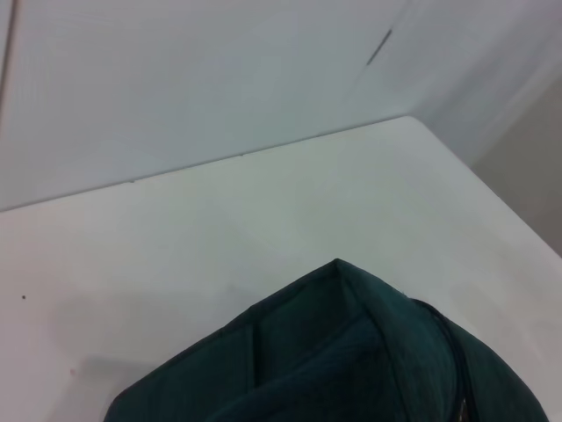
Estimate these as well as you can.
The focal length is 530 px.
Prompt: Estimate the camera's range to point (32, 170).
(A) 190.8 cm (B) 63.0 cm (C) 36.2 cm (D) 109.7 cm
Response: C

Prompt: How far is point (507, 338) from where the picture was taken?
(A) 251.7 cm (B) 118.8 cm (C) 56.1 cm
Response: C

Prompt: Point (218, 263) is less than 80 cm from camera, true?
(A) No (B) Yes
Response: B

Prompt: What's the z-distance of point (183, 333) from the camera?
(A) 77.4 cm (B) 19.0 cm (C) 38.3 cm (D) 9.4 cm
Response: C

